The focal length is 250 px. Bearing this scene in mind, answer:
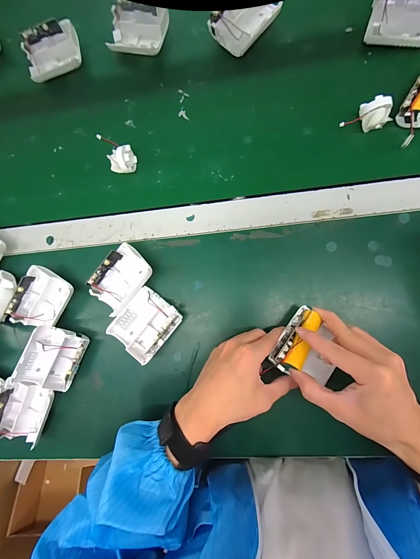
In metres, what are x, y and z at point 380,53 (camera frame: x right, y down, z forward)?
(0.231, -0.307, 0.340)

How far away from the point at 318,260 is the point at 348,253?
0.04 m

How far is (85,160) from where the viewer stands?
1.242ft

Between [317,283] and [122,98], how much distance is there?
0.40 meters

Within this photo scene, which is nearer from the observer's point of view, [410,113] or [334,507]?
[334,507]

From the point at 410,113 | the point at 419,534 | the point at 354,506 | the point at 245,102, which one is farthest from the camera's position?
the point at 245,102

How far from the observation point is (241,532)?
8.94 inches

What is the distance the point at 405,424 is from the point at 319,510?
0.12 meters

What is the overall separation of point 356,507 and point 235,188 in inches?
14.95

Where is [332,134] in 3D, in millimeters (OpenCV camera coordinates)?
(165, -197, 337)

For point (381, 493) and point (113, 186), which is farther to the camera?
point (113, 186)

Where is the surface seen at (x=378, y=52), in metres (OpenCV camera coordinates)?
(0.229, -0.308, 0.341)

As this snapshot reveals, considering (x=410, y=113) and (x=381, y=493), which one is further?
(x=410, y=113)

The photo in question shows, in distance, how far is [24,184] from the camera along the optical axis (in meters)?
0.39

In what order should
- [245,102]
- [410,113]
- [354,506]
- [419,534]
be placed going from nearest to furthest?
[419,534] → [354,506] → [410,113] → [245,102]

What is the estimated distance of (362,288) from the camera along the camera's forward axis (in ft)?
1.05

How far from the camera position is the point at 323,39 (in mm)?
348

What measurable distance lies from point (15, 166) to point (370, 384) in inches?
21.77

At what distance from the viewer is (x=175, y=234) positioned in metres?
0.35

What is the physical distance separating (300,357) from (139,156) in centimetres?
35.0

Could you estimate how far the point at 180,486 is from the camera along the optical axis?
0.24 m

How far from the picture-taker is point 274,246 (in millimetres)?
336

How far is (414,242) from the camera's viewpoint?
12.50 inches
